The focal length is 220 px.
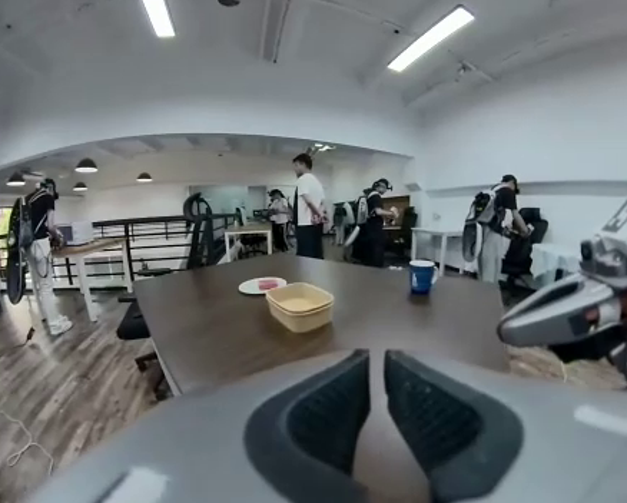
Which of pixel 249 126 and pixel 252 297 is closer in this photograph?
pixel 252 297

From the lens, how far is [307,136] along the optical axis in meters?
3.22

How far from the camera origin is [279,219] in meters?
4.31

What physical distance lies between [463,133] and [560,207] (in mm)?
1959

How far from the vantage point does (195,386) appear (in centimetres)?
31.1

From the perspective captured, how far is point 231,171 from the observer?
462.4cm

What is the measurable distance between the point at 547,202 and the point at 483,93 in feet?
6.54

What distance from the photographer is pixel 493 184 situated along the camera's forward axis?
2.28 metres

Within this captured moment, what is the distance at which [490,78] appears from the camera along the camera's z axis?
1.79 meters

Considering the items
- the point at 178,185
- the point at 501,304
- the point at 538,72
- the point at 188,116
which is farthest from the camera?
the point at 178,185

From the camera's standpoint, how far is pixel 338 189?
596.6 cm

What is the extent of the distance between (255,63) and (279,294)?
3.76 metres

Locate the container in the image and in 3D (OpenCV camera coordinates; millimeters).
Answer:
(299, 303), at (-39, 140, 593)

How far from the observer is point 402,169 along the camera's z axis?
13.818ft

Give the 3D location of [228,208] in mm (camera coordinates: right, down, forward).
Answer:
(-1899, -924, 4775)

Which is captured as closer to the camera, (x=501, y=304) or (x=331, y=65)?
(x=501, y=304)

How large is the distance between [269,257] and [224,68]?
3275mm

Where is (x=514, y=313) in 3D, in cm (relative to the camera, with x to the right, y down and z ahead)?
(17.5, 5.9, 13.5)
